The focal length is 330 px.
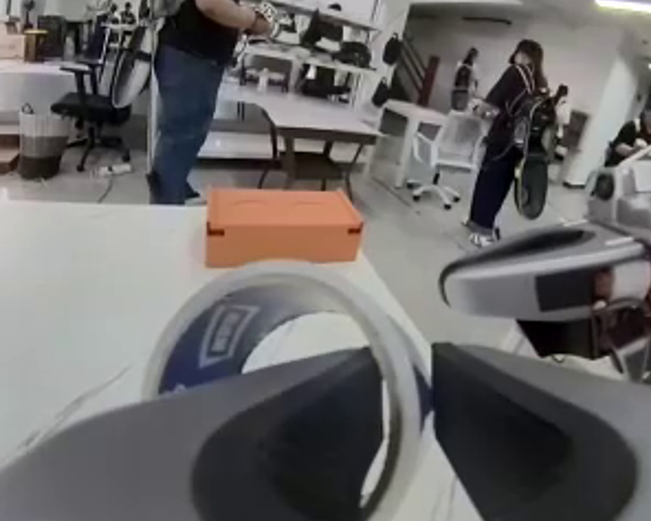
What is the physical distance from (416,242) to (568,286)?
2.139m

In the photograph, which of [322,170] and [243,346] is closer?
[243,346]

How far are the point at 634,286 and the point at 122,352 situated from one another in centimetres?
45.2

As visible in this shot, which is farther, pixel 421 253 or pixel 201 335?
pixel 421 253

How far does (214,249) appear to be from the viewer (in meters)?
0.494

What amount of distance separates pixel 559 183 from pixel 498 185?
3432 millimetres

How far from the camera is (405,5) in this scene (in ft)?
8.111

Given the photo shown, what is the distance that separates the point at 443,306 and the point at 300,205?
1335mm

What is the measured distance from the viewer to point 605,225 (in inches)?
6.07

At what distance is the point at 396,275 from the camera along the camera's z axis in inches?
73.13

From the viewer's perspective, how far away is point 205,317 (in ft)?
0.445

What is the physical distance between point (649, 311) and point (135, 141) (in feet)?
11.138

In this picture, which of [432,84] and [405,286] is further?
[432,84]

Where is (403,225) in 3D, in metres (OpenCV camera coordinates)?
(0.575, -0.253, 2.407)

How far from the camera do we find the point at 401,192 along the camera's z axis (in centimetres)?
298.0

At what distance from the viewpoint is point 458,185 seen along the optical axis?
128.83 inches

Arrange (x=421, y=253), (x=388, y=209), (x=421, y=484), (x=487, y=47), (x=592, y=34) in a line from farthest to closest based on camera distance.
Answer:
(x=487, y=47) → (x=592, y=34) → (x=388, y=209) → (x=421, y=253) → (x=421, y=484)

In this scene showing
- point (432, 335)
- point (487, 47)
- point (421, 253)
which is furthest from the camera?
point (487, 47)

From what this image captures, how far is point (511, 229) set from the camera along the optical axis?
8.390 ft

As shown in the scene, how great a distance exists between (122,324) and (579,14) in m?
6.076

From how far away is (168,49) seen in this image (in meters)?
1.195

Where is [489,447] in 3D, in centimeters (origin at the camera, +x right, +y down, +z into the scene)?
(4.4, 5.5, 8.4)

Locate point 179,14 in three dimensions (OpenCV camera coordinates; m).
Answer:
(-0.649, -0.963, 1.105)
